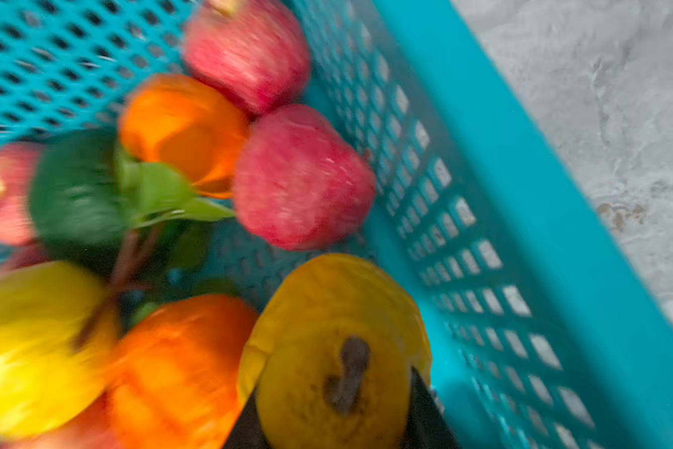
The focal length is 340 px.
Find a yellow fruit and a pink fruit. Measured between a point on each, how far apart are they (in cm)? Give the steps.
Yellow fruit: pixel (3, 381), depth ≈ 11.3 cm
Pink fruit: pixel (301, 175), depth ≈ 12.7 cm
Offset in the image plane ≈ 11.9 cm
Depth offset = 12.7 - 11.3 = 1.4 cm
Straight-line distance = √(offset in the image plane² + depth offset²) = √(11.9² + 1.4²) = 12.0 cm
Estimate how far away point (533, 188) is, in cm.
6.3
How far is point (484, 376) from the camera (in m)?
0.123
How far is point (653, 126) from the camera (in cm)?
15.3
